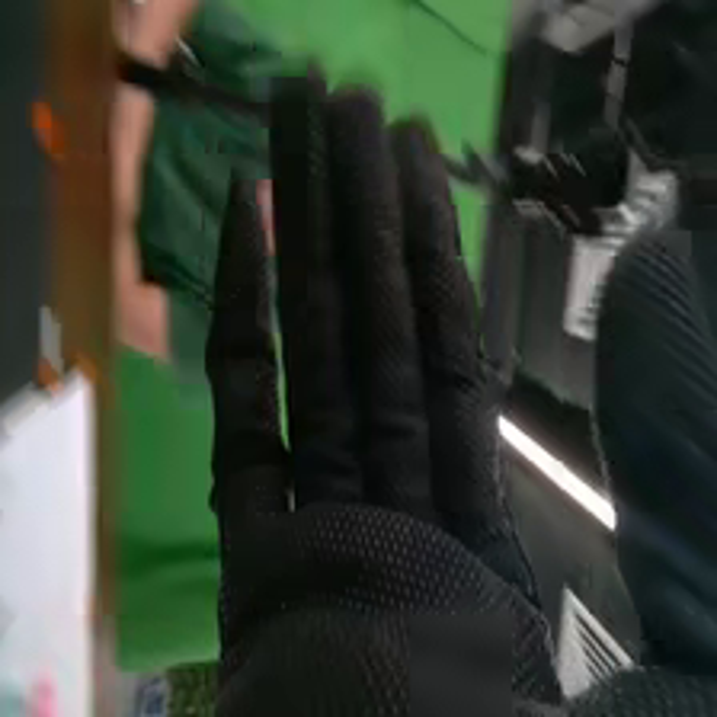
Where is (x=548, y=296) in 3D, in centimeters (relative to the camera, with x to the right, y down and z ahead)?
(134.8, -24.5, 260.0)

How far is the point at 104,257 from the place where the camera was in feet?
1.265

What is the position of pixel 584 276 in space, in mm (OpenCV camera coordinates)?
(1355, -273, 2194)

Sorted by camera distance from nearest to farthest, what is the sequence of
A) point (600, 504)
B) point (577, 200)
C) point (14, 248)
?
1. point (14, 248)
2. point (577, 200)
3. point (600, 504)

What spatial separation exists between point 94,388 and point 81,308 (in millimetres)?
56

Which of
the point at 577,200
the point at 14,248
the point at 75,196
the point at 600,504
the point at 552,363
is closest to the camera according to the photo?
the point at 14,248

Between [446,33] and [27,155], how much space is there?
1.323 metres

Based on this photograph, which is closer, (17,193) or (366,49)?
(17,193)

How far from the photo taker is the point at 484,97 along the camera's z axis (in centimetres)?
140.8

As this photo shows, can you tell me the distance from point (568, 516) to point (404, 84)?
2.061 metres

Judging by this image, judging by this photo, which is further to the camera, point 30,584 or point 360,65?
point 360,65

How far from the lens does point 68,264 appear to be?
32.0 centimetres

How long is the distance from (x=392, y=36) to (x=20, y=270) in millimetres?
1241

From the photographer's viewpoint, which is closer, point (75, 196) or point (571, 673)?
point (75, 196)

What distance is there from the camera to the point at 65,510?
12.97 inches

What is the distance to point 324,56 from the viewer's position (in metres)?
1.267

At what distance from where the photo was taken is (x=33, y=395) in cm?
27.8

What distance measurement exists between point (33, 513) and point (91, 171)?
0.185 meters

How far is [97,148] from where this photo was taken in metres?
0.363

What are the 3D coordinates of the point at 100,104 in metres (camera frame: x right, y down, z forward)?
(-0.269, -0.146, 0.368)

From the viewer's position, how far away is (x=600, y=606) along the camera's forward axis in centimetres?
217.0

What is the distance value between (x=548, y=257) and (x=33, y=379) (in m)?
2.847

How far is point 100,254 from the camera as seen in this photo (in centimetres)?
37.9
